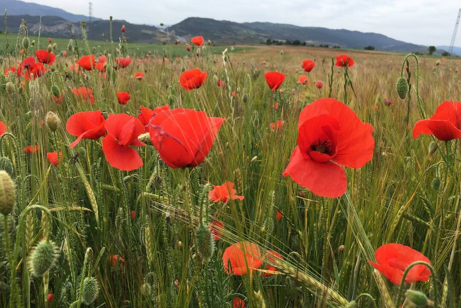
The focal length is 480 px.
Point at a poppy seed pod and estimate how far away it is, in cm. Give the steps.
Location: (42, 257)
Endpoints: (33, 276), (51, 241)
Size in pixels = sqrt((51 - 33)^2 + (276 - 241)^2) = 39 px
True size ≈ 2.3 cm
Depth = focal length * true size / size in pixels = 480 * 2.3 / 39 = 28.3 cm
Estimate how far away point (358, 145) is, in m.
0.337
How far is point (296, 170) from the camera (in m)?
0.335
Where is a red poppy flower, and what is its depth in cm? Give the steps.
Location: (329, 147)
Endpoints: (313, 192), (343, 104)
Size in pixels = sqrt((343 - 313)^2 + (192 - 104)^2) = 93 px
True size ≈ 6.6 cm
Depth = focal length * true size / size in pixels = 480 * 6.6 / 93 = 34.1 cm
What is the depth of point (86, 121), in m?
0.439
